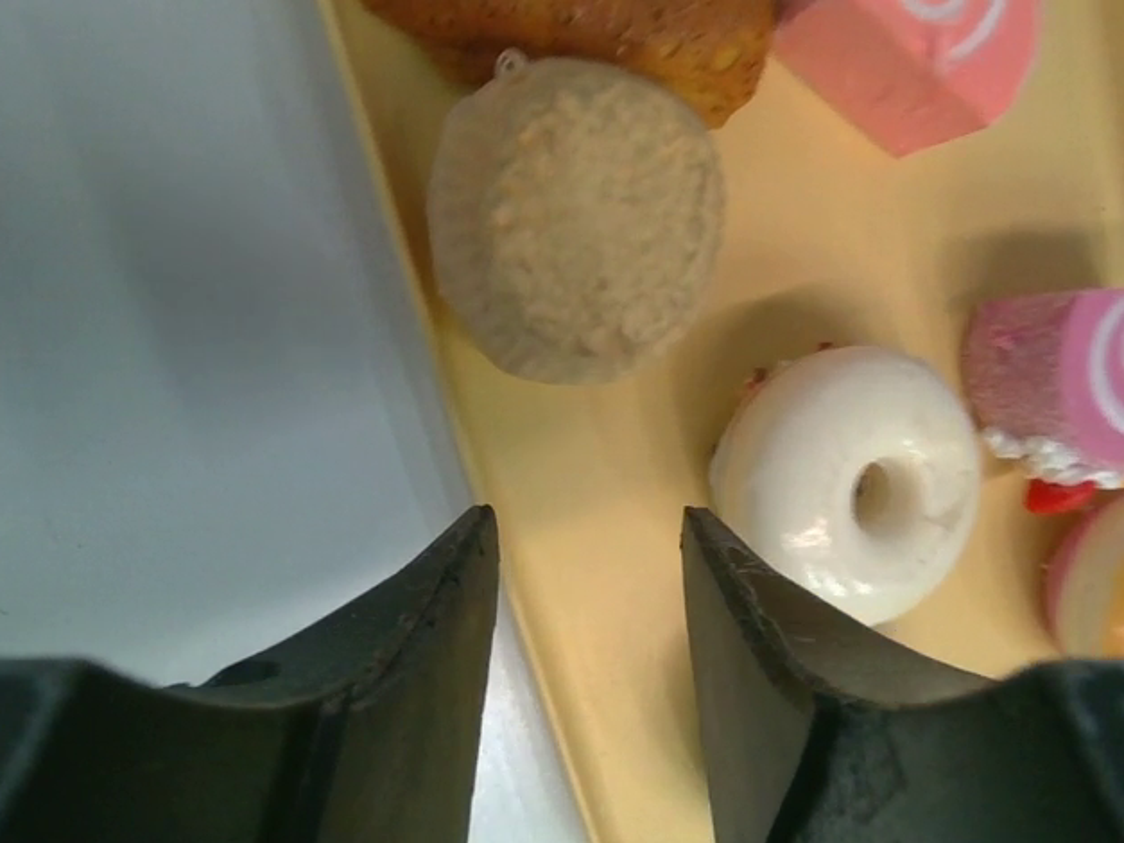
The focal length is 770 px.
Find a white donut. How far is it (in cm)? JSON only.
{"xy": [843, 470], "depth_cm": 17.4}
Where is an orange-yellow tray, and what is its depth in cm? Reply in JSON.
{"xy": [875, 241], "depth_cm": 21.2}
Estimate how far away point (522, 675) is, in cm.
19.2
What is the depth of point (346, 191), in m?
0.170
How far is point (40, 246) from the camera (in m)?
0.154
